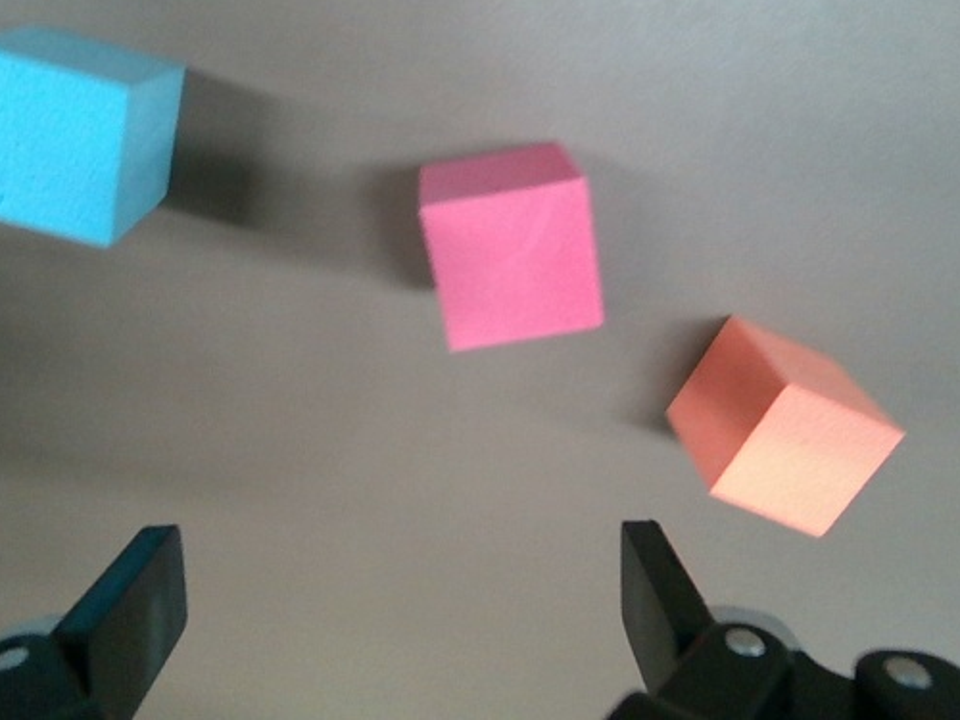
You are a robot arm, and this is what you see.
relative to the pinkish-red block seen at <784, 436>, is the light blue block seen at <58, 116> left or right in the picture?
[A] right
[B] left
Answer: [B] left
Which vertical image direction should the gripper follow to line up with the light blue block seen at <58, 116>?
[A] up
[B] down
Answer: [A] up
